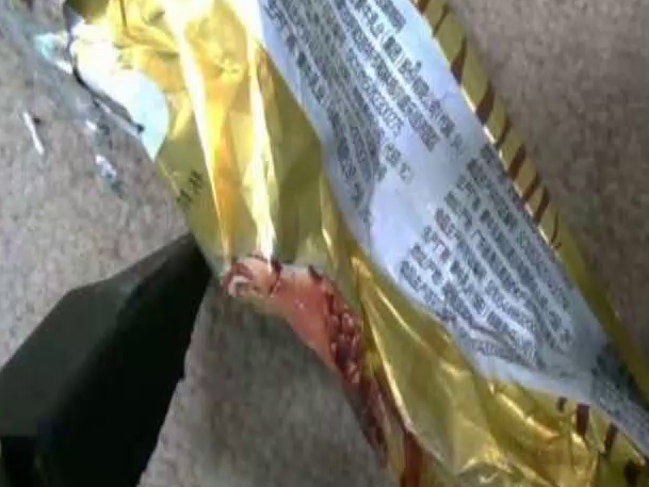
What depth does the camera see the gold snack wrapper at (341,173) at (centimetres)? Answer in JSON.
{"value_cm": 9}

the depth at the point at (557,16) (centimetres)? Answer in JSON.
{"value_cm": 10}

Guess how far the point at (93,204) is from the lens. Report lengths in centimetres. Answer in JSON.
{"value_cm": 12}

